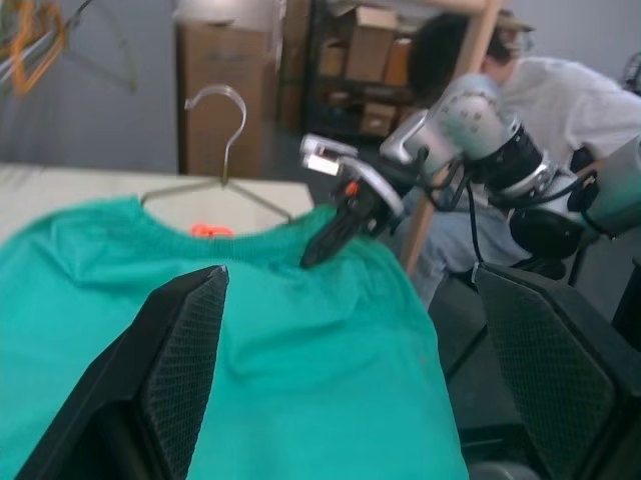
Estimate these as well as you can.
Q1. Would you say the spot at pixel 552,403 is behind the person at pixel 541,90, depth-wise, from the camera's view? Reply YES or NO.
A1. NO

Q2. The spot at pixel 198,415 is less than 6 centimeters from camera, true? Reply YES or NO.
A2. NO

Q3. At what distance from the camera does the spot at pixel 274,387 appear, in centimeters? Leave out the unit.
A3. 29

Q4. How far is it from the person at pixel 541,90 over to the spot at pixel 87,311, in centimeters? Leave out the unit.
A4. 108

